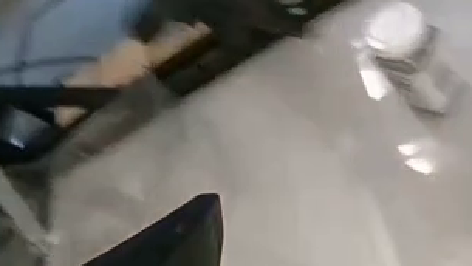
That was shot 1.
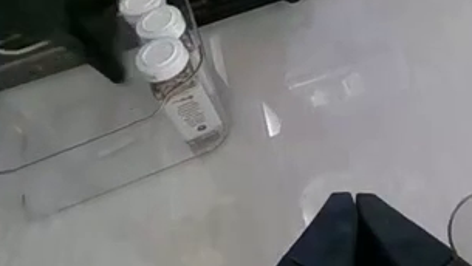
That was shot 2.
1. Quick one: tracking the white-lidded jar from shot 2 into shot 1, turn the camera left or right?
right
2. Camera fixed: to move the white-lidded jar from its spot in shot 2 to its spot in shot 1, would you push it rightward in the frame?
yes
